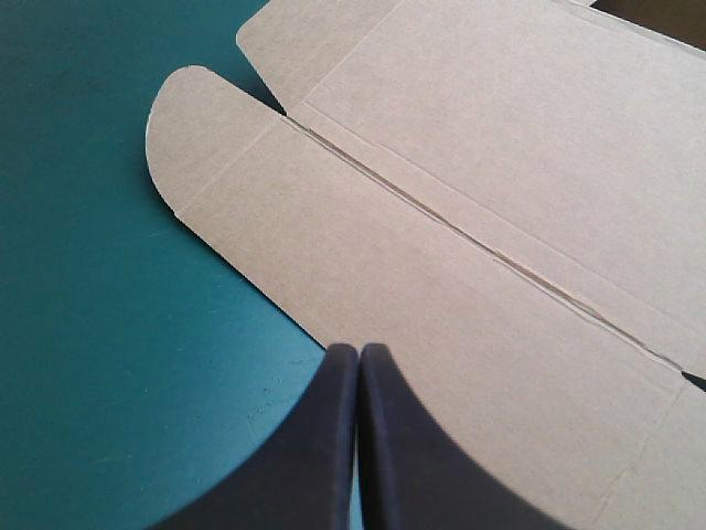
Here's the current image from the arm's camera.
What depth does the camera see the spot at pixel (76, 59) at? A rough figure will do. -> About 46 centimetres from the camera.
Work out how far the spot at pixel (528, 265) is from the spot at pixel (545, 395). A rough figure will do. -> The distance is about 7 centimetres.
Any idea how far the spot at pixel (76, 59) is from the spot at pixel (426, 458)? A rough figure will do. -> About 48 centimetres apart.
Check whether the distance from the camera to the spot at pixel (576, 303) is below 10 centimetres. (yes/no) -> No
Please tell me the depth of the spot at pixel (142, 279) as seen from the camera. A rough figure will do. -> I'd say 32 centimetres.
